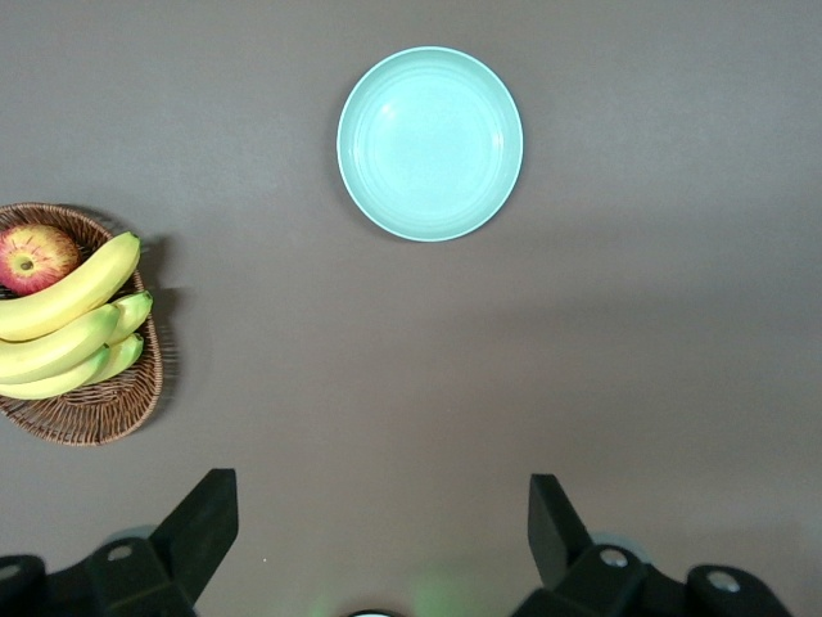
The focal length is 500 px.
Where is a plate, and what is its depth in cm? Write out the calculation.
Position in the image: (429, 134)
Endpoints: (362, 211), (496, 77)
Span in the image = sqrt((496 - 362)^2 + (211 - 77)^2) = 190 px
Physical span: about 19.7 cm
Depth = focal length * physical span / span in the image = 500 * 19.7 / 190 = 51.8 cm
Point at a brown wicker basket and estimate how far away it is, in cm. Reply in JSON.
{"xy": [95, 414], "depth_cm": 59.4}
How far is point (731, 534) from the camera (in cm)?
68.9
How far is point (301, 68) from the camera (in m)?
0.527
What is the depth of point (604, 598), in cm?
9.2
